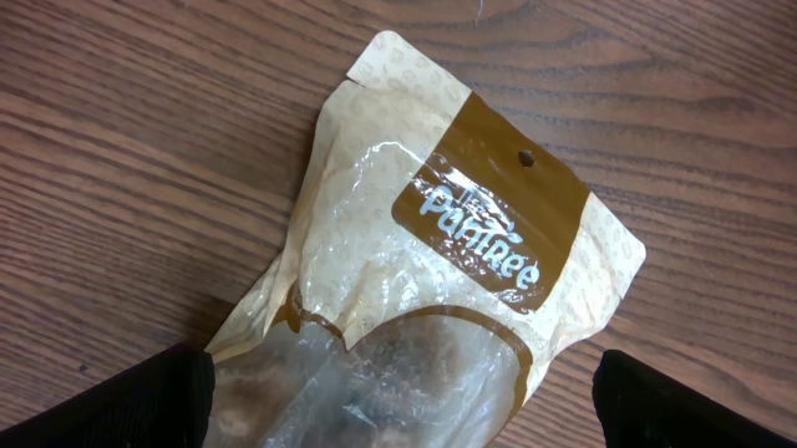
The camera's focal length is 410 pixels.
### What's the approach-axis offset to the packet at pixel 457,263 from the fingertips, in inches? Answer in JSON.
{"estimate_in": 2.4}

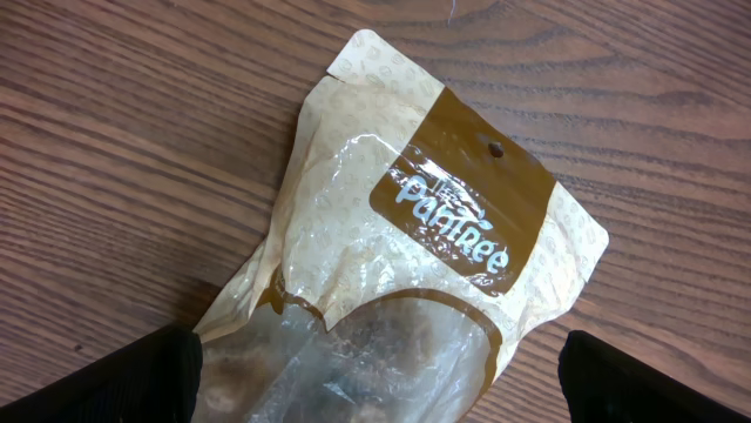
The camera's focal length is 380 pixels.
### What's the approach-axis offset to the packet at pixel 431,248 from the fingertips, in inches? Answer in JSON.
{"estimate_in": 2.4}

